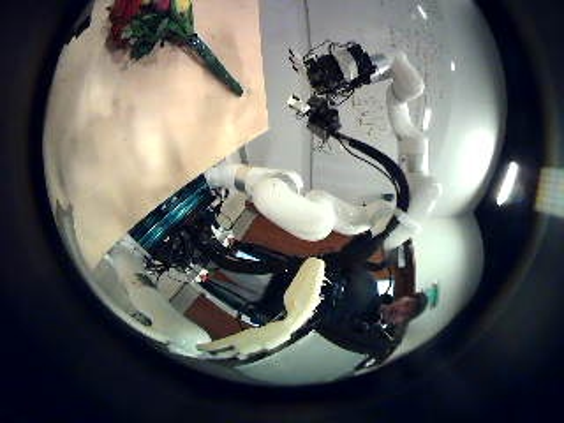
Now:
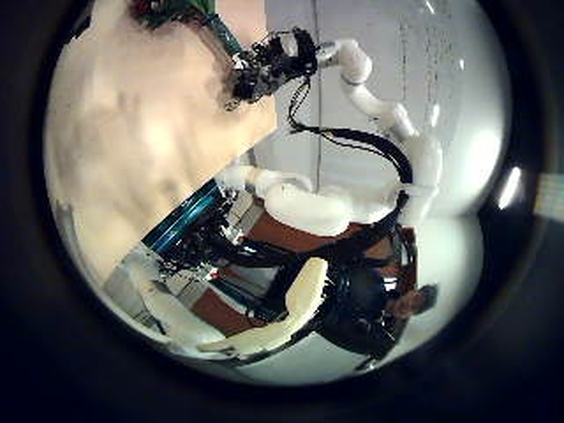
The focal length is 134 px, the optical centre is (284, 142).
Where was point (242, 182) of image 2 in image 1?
[231, 178]
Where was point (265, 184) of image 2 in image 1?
[255, 179]
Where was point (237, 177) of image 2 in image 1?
[226, 173]
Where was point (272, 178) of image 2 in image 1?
[262, 174]
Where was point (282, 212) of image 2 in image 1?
[269, 206]
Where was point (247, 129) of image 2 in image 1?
[237, 128]
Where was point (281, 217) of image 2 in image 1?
[267, 211]
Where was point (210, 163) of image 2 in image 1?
[199, 159]
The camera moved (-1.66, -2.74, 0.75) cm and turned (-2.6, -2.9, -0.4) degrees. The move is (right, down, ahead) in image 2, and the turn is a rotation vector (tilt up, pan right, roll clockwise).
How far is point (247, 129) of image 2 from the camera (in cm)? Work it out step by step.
Match in image 1: (237, 128)
Lens distortion: small
With the camera's turn undone = (237, 128) rotated by (2.6, 2.9, 0.4) degrees = (244, 122)
Shift in y = 122 − 129 = -7 px, too small to triangulate
Depth by eye ≈ 48.4 cm
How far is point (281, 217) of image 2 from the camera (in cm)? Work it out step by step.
Match in image 1: (267, 211)
Lens distortion: too large to triangulate
Depth by eye ≈ 27.5 cm
